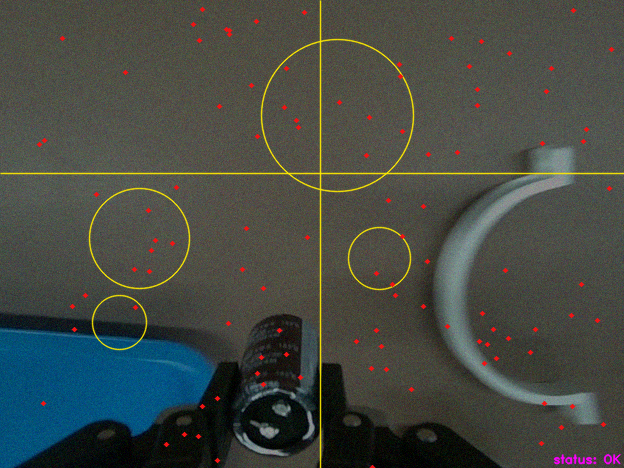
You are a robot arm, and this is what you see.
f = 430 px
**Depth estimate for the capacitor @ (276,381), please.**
5.0 inches

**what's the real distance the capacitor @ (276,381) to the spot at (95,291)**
8.3 inches

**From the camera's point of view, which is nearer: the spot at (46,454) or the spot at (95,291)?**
the spot at (46,454)

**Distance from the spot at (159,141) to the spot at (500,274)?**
10.1 inches

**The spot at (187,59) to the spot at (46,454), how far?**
9.7 inches

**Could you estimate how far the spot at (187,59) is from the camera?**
11.0 inches

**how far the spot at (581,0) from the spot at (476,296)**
8.6 inches

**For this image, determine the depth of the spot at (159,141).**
11.2 inches

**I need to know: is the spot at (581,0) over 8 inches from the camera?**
yes

